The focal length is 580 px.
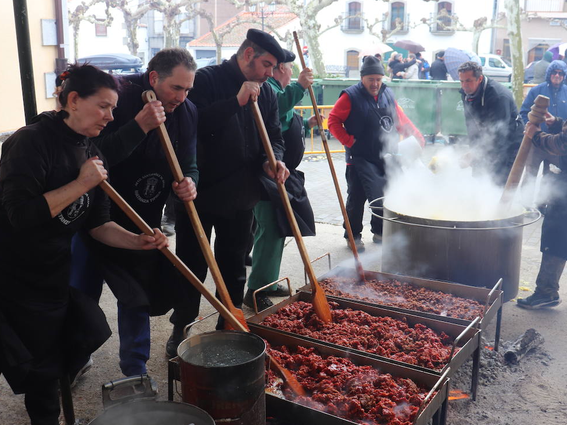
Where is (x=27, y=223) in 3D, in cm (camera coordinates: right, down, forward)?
(-111, 5, 253)

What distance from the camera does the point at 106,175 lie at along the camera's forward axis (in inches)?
106

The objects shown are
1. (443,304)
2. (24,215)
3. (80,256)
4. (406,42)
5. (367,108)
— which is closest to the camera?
(24,215)

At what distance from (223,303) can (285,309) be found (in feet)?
2.15

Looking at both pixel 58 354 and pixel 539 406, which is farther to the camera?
pixel 539 406

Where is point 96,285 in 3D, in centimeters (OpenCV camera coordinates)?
(-117, 46, 366)

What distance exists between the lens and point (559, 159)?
5307mm

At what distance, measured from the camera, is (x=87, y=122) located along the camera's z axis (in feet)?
8.85

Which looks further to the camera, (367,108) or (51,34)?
(51,34)

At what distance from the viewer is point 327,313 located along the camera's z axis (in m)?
4.02

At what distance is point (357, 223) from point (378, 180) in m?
0.68

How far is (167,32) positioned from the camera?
114ft

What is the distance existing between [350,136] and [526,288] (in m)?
2.57

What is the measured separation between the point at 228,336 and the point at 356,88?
448 cm

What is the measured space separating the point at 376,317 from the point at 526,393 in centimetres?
115

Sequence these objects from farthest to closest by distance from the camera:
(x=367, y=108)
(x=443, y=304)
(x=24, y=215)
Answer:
(x=367, y=108), (x=443, y=304), (x=24, y=215)

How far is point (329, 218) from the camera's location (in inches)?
340

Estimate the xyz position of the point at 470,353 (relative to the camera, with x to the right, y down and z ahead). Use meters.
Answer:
(1.18, 0.89, 3.66)

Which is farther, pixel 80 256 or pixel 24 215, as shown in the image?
pixel 80 256

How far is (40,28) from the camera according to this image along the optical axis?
366 inches

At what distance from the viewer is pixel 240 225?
4.46 m

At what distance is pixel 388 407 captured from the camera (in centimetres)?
295

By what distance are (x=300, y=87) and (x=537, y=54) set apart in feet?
146
